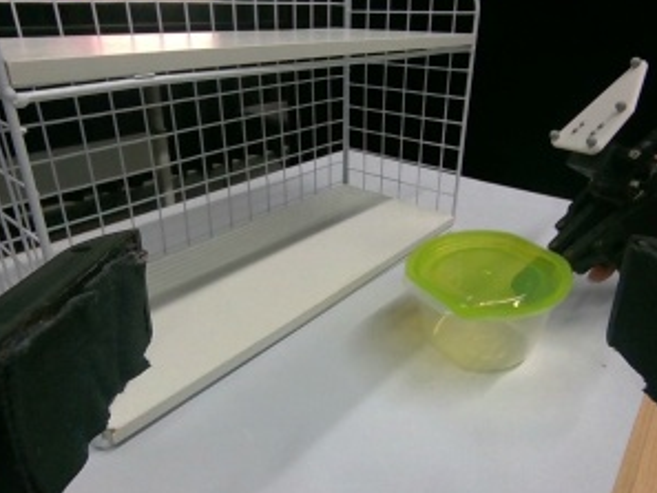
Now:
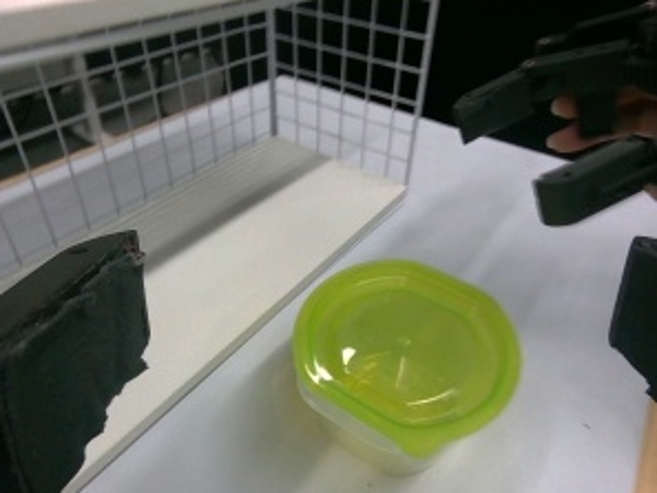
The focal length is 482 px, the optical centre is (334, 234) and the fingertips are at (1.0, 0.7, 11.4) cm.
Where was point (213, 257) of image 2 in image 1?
[299, 257]
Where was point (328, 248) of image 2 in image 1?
[388, 254]
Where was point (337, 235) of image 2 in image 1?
[395, 246]
